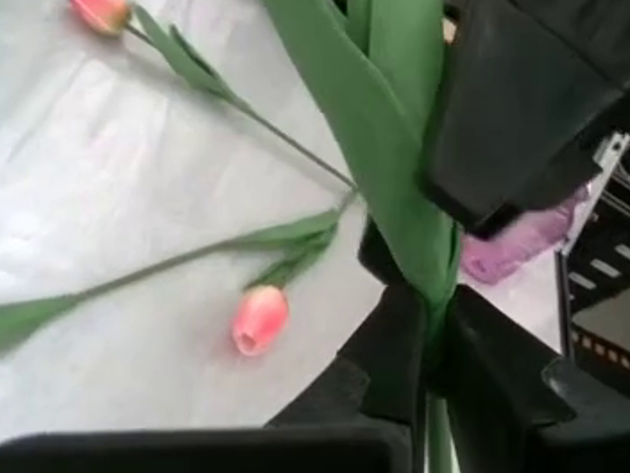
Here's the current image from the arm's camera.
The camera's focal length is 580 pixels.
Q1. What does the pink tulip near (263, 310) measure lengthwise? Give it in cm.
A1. 4.4cm

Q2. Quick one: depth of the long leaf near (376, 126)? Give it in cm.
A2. 10.0cm

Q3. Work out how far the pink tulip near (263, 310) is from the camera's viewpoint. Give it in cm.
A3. 36.6cm

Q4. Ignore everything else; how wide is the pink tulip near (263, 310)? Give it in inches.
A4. 1.2in

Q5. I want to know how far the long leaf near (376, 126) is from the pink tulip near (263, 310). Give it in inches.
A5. 11.3in

